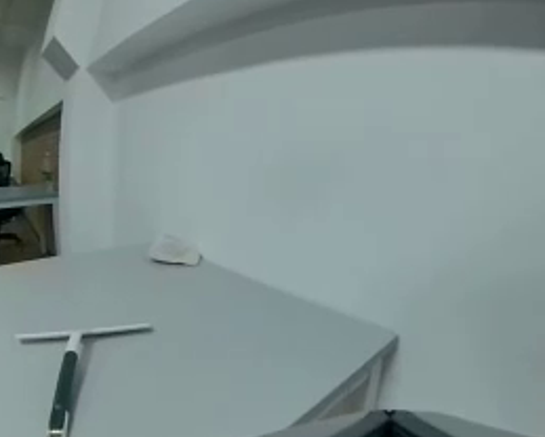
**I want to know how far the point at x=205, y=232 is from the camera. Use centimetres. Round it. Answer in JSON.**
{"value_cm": 108}

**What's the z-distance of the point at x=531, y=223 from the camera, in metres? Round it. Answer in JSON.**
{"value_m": 0.41}

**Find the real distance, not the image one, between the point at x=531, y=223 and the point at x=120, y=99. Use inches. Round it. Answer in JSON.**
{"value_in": 70}

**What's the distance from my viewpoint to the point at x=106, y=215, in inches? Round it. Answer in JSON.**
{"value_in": 67}

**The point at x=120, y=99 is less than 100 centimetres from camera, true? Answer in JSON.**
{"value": false}

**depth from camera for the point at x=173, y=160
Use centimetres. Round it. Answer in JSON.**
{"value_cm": 121}

